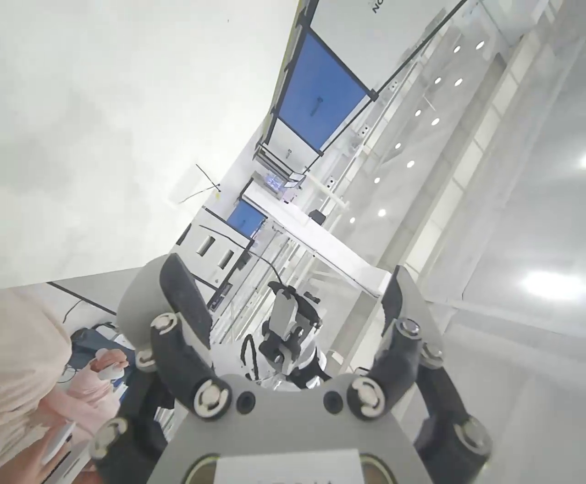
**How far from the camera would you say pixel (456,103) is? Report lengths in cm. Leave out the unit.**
364

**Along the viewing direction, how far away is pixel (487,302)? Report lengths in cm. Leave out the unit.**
241

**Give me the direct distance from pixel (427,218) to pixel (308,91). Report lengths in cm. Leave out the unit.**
243

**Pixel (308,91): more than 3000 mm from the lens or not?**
No

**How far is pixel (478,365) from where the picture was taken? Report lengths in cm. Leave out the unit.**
222

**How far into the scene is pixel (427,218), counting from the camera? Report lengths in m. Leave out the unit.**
3.04

